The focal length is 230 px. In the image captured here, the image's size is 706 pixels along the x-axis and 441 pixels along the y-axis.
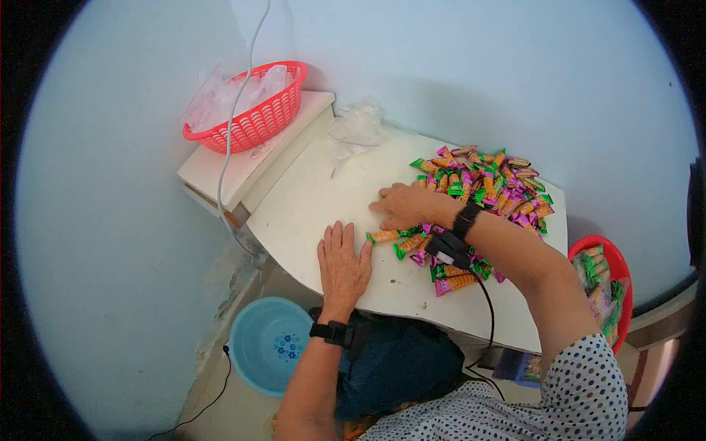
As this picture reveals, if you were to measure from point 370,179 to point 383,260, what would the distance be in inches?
7.82

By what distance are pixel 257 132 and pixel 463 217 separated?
0.436 metres

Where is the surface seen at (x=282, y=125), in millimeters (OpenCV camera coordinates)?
(-182, -209, 477)

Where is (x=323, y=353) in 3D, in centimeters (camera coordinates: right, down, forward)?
(-5.3, 20.1, 28.0)

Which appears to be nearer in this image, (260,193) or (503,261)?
(503,261)

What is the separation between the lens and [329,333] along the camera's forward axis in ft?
0.992

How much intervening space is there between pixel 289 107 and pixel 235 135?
13.9 centimetres

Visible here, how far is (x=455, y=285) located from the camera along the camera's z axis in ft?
1.170

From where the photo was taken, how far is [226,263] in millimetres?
833

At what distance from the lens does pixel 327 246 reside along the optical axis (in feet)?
1.371

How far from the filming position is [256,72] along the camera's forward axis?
0.547m

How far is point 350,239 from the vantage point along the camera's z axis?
1.351ft

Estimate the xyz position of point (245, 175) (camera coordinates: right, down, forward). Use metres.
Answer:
(-0.245, -0.085, 0.436)

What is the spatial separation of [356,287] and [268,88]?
491 millimetres

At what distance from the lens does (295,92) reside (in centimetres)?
44.6

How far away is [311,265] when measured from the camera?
423mm

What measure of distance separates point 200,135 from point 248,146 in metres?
0.123

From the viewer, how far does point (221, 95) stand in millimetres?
413

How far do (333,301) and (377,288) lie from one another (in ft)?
0.286
